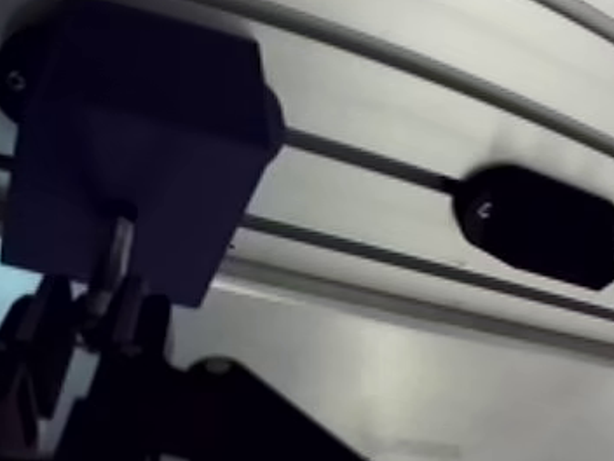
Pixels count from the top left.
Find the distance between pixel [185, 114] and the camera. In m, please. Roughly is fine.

0.19 meters

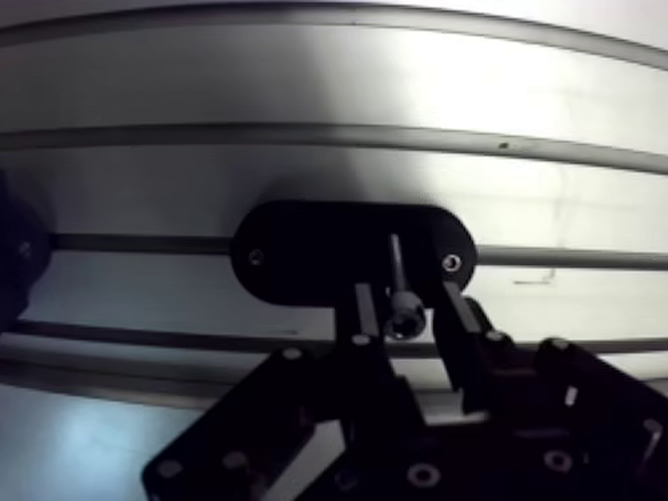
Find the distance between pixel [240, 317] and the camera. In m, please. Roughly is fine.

0.23 meters

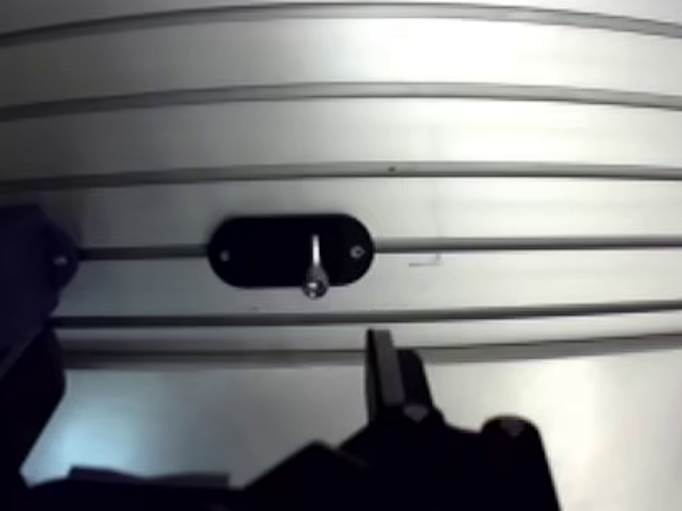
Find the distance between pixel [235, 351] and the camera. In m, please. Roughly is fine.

0.43 meters

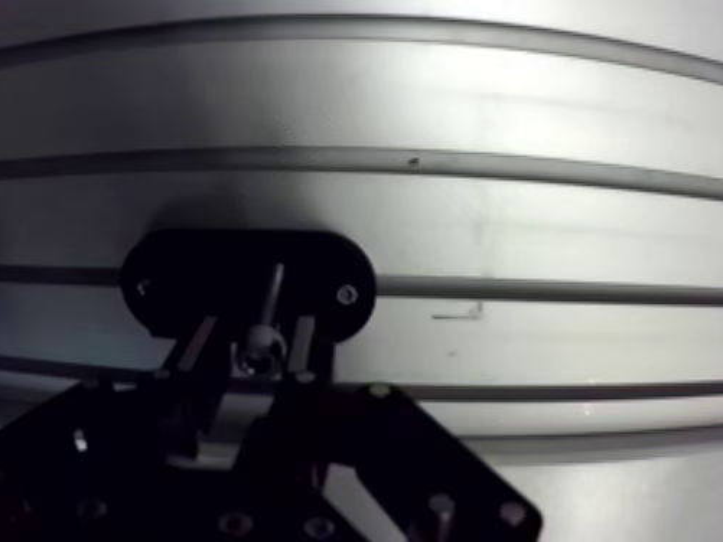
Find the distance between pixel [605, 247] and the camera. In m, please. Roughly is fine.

0.21 meters

